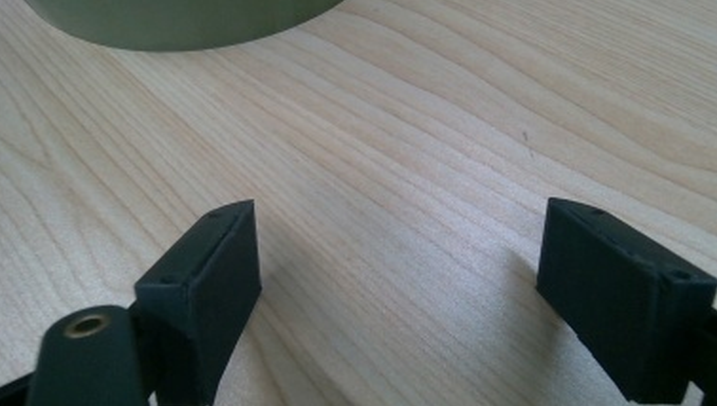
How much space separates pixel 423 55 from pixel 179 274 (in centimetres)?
11.4

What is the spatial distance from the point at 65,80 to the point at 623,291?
0.17 metres

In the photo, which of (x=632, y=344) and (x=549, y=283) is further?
(x=549, y=283)

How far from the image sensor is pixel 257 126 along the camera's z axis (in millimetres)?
129

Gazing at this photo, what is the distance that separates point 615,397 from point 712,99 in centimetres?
10.5

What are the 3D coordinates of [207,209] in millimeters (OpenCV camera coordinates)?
(-42, 2, 116)

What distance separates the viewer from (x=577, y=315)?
0.252ft

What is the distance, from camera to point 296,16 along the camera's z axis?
148mm

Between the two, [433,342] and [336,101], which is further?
[336,101]

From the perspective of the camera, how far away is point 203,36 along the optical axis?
0.14 m

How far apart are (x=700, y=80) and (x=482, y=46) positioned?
7.3 cm

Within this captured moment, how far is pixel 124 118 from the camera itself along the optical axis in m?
0.13

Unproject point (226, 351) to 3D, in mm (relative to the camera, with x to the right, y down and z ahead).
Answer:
(-23, 26, 72)

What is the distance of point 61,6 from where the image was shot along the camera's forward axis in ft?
0.44

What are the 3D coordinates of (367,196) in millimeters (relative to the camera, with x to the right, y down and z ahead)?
(2, -2, 117)

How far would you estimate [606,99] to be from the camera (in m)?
0.13

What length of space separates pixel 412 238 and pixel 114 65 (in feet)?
0.40

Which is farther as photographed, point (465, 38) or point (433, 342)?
point (465, 38)

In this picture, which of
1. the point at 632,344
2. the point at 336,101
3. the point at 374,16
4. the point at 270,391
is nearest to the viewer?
the point at 632,344

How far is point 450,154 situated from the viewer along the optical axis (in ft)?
0.40

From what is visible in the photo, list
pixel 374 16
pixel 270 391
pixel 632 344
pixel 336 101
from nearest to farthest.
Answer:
pixel 632 344, pixel 270 391, pixel 336 101, pixel 374 16

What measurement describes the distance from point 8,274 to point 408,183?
0.356 ft

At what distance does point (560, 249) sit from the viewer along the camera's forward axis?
0.266 feet
